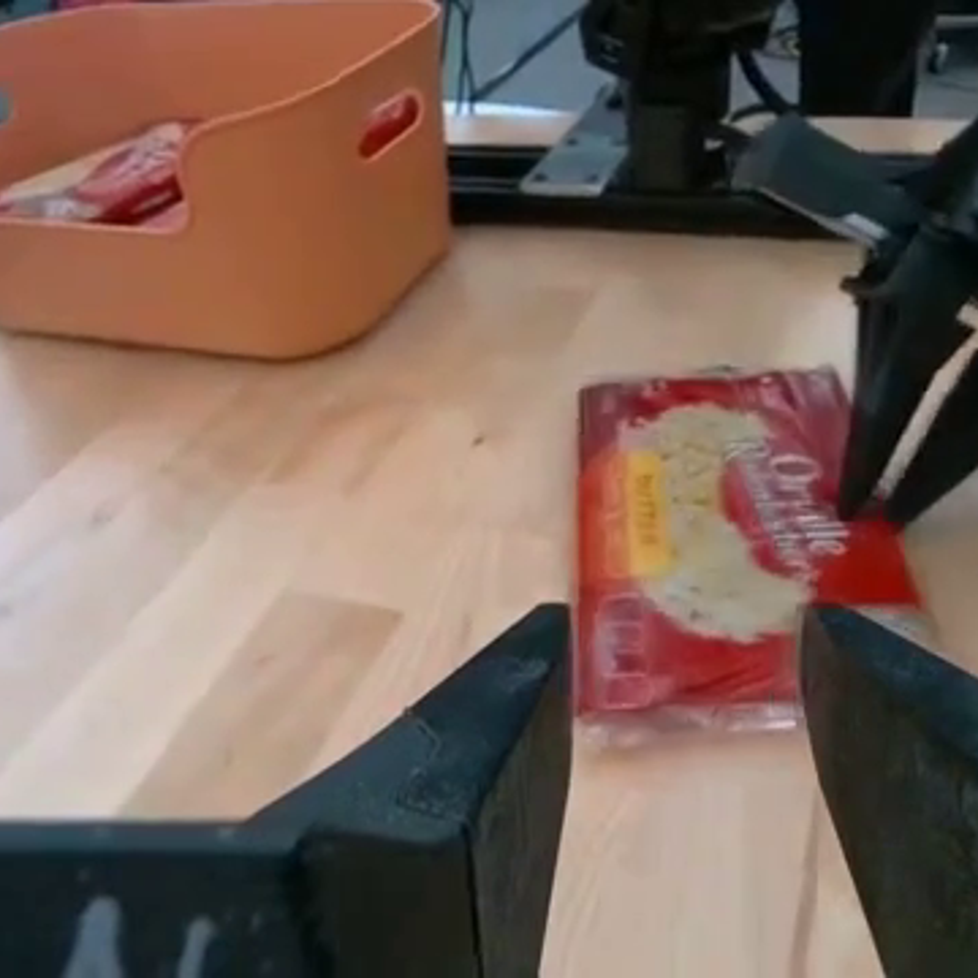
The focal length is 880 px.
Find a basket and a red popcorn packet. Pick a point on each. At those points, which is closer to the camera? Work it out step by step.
Basket: at (308, 240), depth ~ 38.3 cm
Red popcorn packet: at (718, 544), depth ~ 28.4 cm
Depths: 28.4 < 38.3
Answer: red popcorn packet
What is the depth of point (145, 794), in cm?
25.2
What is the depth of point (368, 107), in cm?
37.9
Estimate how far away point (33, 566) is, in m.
0.333
